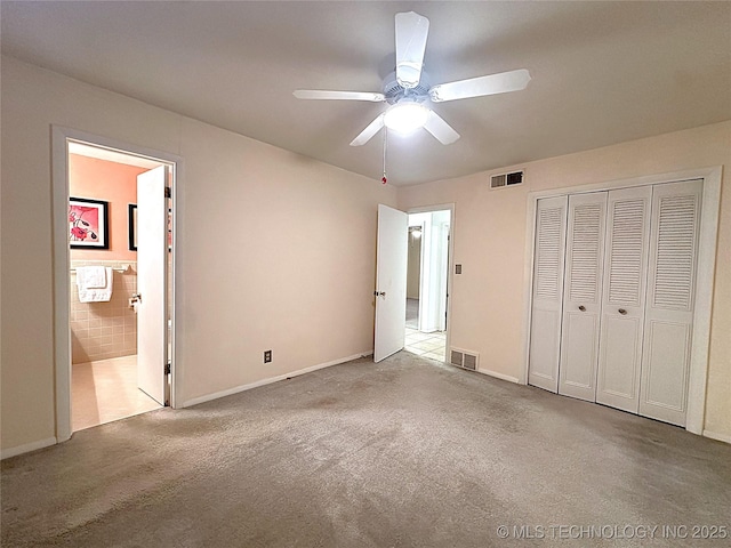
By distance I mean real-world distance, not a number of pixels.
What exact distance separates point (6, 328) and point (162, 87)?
71.7 inches

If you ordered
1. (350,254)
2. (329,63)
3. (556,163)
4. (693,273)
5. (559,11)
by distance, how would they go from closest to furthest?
(559,11)
(329,63)
(693,273)
(556,163)
(350,254)

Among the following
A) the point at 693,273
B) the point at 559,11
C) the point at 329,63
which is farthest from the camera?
the point at 693,273

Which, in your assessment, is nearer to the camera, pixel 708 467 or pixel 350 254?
pixel 708 467

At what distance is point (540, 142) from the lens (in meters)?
2.89

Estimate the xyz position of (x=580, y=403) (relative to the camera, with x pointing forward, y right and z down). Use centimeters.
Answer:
(307, 208, 125)

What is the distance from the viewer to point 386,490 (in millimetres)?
1823

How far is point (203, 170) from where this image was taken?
2768mm

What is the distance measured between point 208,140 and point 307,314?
6.57ft

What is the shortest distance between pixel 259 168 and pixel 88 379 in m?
2.83

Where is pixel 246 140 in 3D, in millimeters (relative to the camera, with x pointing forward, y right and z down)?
(3010, -1131, -1261)

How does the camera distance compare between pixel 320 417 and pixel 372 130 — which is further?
pixel 320 417

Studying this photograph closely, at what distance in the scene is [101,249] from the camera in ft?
12.9

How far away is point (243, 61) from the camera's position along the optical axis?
6.04ft

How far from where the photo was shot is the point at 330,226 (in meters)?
3.89

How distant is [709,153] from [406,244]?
310 cm

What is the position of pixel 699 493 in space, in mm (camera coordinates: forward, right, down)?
(1860, 1957, 1288)

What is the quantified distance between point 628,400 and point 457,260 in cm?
218

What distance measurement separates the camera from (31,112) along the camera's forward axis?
1.98 metres

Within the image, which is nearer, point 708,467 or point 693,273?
point 708,467

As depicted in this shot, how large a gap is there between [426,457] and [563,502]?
31.1 inches

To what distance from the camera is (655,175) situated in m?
2.72

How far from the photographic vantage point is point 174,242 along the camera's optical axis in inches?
103
